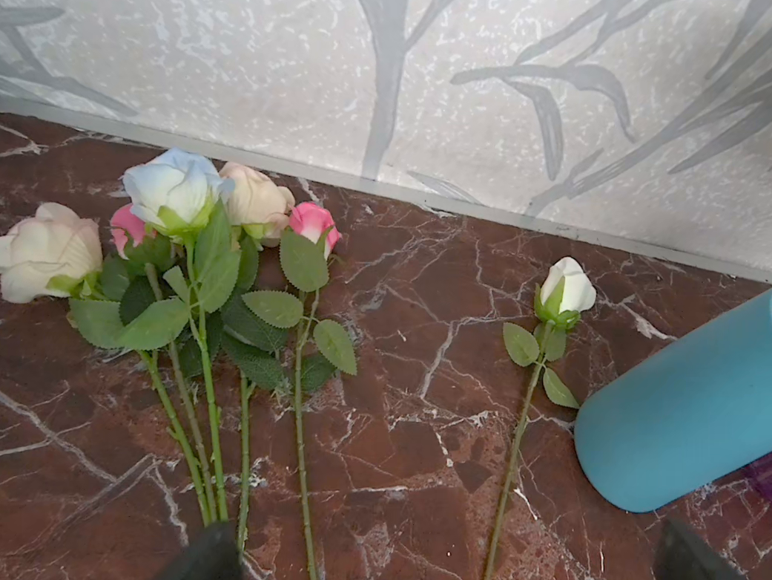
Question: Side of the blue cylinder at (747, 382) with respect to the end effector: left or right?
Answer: right

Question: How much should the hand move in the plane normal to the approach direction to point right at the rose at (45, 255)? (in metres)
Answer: left: 0.282 m, down: 0.066 m

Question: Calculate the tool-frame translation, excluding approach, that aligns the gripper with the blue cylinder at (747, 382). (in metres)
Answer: right: 0.187 m, down: 0.108 m

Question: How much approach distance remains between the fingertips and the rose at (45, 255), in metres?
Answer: 0.262 m

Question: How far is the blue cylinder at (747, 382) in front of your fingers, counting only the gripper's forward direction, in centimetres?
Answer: 17.7 cm

